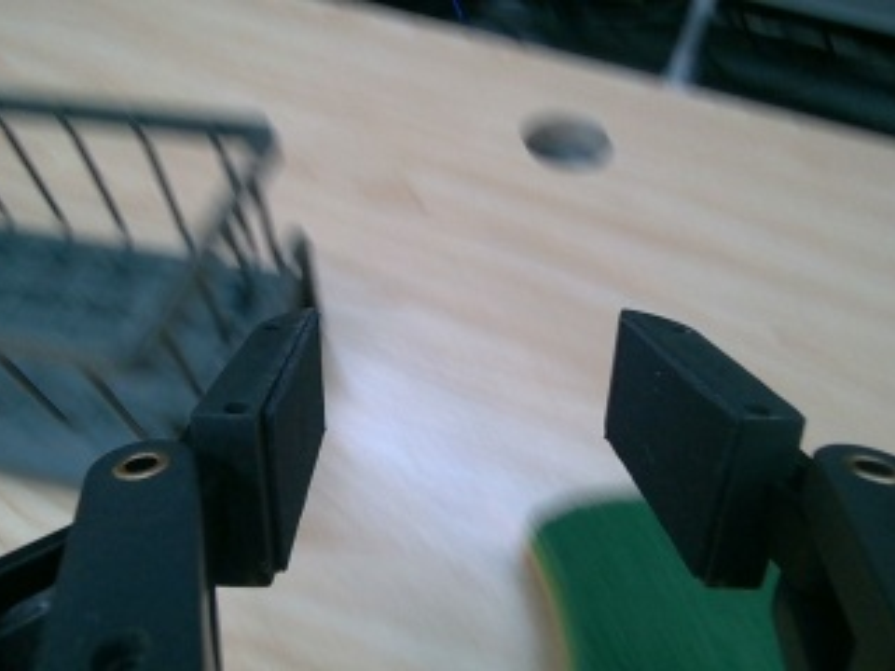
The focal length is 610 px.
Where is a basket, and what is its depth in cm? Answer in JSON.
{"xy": [62, 267], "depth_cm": 23.9}
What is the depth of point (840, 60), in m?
1.410
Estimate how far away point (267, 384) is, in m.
0.079
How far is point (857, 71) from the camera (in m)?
1.402
